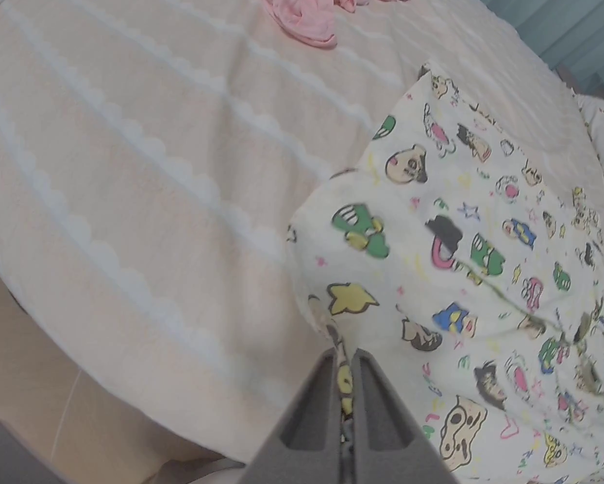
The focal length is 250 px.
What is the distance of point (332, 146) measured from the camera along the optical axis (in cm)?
20.8

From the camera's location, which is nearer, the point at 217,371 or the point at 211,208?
the point at 217,371

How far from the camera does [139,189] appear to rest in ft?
0.53

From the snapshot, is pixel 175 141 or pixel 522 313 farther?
pixel 522 313

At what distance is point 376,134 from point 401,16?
329 millimetres

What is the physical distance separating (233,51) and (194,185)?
0.497 ft

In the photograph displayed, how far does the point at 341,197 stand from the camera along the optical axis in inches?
7.30

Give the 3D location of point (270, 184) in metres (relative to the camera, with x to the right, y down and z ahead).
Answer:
(-0.024, -0.042, 0.185)

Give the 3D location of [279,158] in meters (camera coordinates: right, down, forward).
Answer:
(-0.018, -0.065, 0.192)

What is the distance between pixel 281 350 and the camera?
158mm

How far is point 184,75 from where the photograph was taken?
192mm

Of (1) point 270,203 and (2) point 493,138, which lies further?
(2) point 493,138

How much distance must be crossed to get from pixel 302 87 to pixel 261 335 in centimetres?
21.7

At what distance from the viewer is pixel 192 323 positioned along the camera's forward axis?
0.15 m

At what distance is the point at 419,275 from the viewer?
0.603 ft

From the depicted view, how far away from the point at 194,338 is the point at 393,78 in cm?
31.4

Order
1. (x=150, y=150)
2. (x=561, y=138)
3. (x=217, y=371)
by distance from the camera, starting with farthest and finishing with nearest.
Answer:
(x=561, y=138)
(x=150, y=150)
(x=217, y=371)

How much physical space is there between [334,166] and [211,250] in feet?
0.38

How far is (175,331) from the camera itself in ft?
0.49

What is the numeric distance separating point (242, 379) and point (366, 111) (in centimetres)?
25.0

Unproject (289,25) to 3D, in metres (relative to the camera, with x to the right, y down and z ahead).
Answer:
(-0.024, -0.245, 0.231)

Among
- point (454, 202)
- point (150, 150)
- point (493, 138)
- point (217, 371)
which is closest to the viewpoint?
point (217, 371)

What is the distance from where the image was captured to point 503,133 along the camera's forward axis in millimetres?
266
